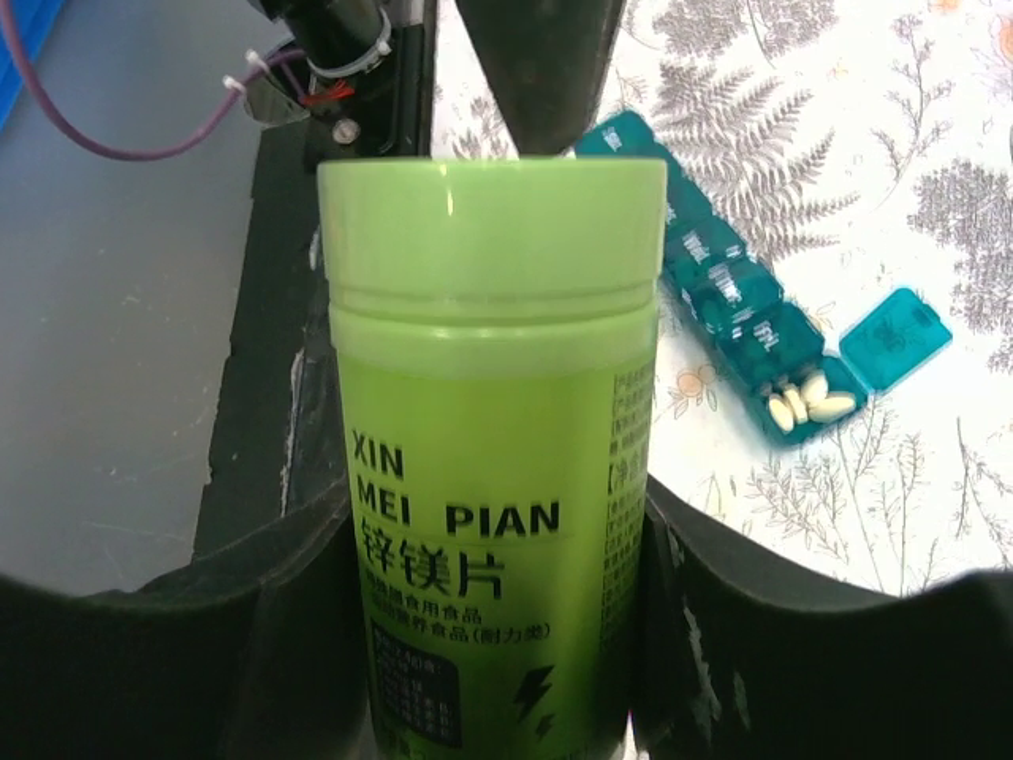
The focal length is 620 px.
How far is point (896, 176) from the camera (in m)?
0.306
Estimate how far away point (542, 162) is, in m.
0.067
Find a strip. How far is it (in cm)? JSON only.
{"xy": [733, 285], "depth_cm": 28.3}
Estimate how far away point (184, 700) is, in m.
0.056
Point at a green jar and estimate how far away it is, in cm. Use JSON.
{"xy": [493, 414], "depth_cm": 7.5}
